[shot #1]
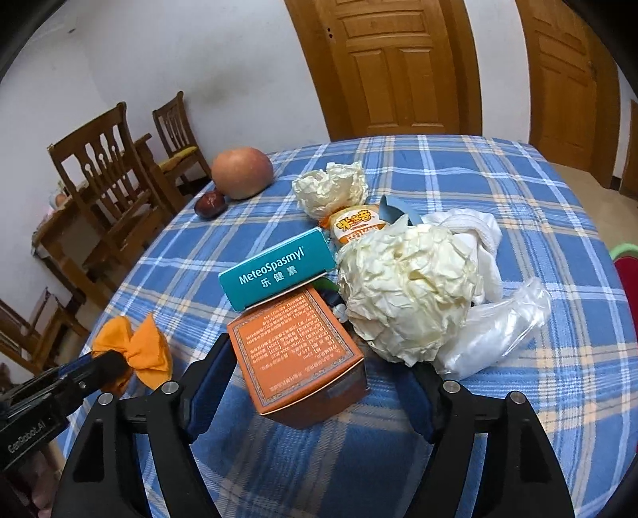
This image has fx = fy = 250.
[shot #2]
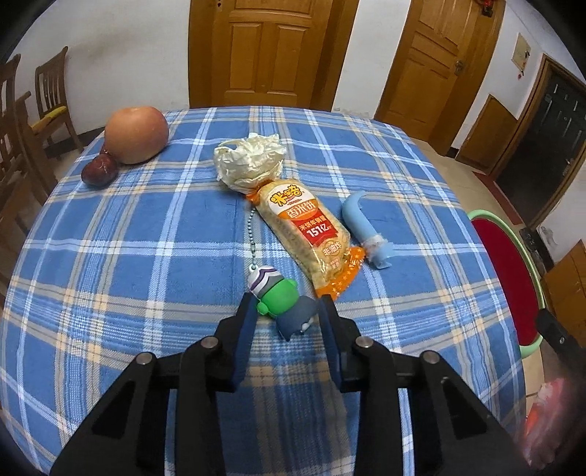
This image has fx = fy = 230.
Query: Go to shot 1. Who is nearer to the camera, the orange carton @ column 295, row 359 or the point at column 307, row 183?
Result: orange carton @ column 295, row 359
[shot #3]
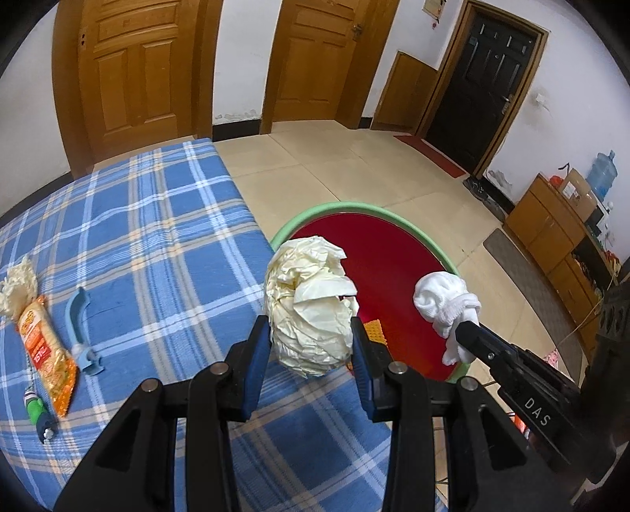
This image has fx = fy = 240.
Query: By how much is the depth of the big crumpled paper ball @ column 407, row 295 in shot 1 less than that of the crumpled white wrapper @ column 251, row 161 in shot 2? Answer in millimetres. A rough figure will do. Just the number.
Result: 83
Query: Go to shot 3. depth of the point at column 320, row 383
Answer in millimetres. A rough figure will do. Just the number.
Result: 150
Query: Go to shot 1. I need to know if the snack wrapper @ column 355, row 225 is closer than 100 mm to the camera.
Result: No
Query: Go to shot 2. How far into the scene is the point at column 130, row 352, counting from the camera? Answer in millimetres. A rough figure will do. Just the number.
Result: 99
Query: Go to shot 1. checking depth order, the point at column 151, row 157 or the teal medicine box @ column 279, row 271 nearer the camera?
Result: teal medicine box @ column 279, row 271
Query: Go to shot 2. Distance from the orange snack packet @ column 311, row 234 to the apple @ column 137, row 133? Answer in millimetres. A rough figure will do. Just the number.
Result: 198
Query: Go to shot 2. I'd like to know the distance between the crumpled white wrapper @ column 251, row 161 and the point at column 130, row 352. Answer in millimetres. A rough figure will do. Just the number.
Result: 154
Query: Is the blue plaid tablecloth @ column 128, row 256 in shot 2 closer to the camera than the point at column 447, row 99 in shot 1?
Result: Yes
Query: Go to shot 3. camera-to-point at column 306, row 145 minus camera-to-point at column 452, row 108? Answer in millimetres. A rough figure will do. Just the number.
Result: -377
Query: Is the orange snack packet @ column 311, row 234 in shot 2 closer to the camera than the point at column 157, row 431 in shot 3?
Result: No
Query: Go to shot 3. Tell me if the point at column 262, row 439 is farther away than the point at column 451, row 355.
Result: No
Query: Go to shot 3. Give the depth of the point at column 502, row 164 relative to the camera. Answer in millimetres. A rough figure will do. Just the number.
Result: 1663
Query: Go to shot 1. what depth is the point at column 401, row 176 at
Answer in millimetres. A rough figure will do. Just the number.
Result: 231
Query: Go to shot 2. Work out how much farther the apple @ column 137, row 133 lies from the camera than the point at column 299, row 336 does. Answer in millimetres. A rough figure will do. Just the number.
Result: 42
